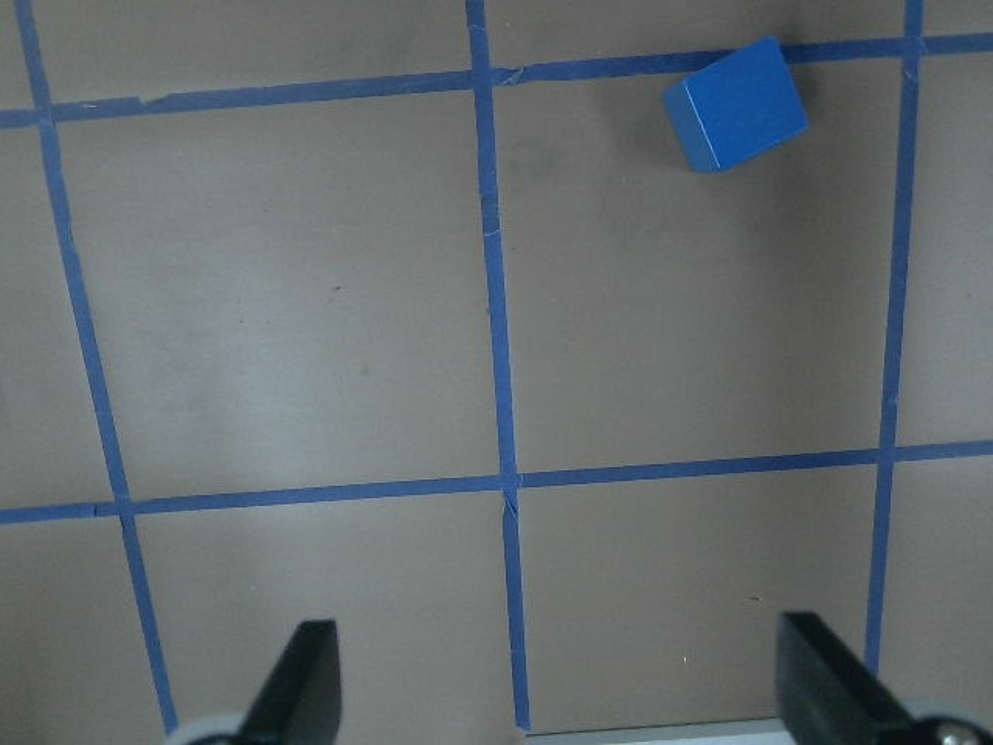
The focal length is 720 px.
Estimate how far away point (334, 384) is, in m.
0.439
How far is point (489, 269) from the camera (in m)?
0.423
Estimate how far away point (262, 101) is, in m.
0.399
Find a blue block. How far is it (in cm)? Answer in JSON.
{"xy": [739, 107], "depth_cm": 35.2}
